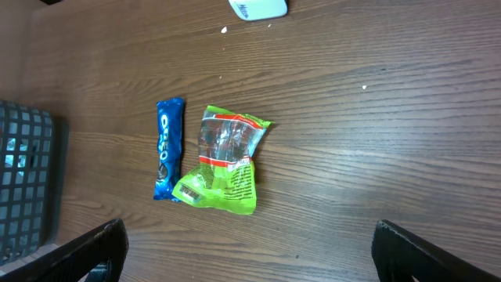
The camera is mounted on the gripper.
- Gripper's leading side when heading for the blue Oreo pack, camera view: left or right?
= left
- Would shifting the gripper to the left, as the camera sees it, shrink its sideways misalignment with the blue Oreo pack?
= yes
